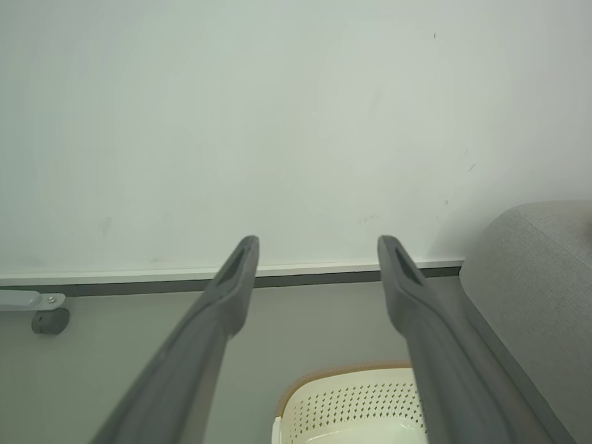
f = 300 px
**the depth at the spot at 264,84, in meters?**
About 0.513 m.

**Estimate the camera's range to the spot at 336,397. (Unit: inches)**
About 18.0 in.

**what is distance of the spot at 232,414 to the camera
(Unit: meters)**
About 0.508 m.

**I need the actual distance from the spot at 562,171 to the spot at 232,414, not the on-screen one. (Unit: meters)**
About 0.923 m.

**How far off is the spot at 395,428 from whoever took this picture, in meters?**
About 0.493 m.

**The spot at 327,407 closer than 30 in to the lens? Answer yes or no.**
Yes.

